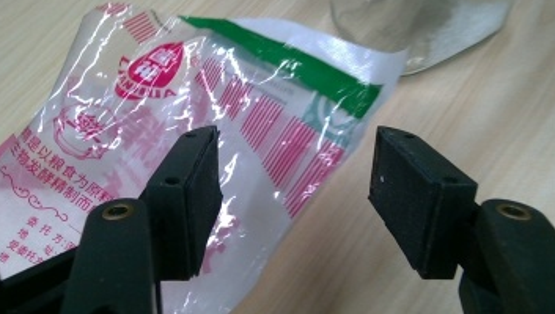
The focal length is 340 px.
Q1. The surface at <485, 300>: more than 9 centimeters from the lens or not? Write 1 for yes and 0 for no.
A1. 0

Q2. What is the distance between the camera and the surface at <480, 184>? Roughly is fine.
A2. About 14 centimeters.

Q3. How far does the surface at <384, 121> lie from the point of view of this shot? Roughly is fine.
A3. About 16 centimeters.

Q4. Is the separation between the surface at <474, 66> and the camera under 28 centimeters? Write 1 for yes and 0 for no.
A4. 1

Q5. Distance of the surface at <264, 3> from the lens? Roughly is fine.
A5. About 23 centimeters.

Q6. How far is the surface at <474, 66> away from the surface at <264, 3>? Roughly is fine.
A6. About 13 centimeters.

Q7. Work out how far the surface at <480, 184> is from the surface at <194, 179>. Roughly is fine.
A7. About 12 centimeters.

